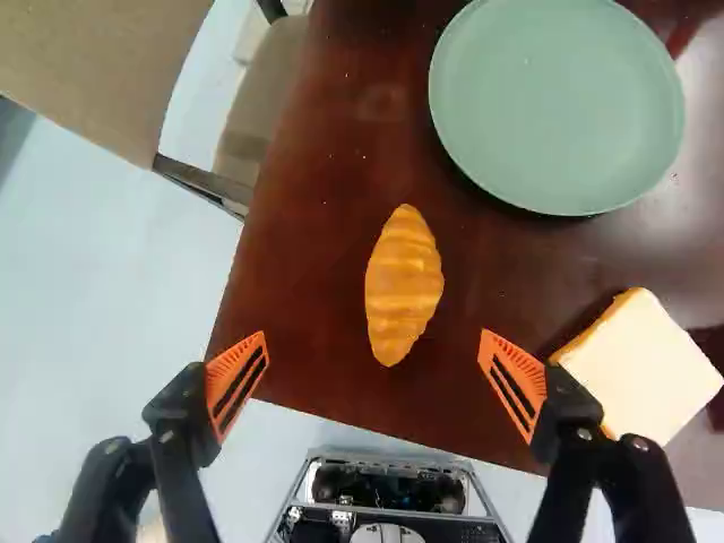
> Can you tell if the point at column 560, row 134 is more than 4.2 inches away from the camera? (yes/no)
yes
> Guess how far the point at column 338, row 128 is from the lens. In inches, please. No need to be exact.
11 inches or so.
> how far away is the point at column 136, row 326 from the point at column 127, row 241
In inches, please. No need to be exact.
That's roughly 14 inches.
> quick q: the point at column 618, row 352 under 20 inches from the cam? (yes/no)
yes
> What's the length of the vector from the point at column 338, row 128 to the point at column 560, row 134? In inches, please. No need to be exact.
Just about 9 inches.
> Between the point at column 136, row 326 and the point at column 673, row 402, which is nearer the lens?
The point at column 673, row 402 sits closer.
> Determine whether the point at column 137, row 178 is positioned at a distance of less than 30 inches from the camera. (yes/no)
no
